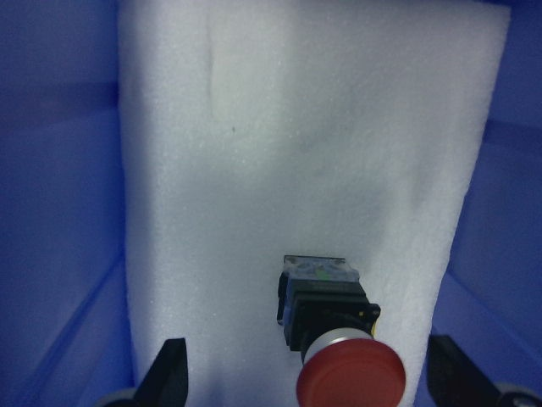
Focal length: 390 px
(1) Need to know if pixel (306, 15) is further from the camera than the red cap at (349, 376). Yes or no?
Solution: yes
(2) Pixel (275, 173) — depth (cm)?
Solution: 19 centimetres
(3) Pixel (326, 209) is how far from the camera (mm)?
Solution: 195 millimetres
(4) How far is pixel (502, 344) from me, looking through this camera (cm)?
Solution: 17 centimetres
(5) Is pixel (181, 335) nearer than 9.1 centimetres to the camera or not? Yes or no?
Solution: no
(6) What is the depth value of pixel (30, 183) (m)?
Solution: 0.11 metres
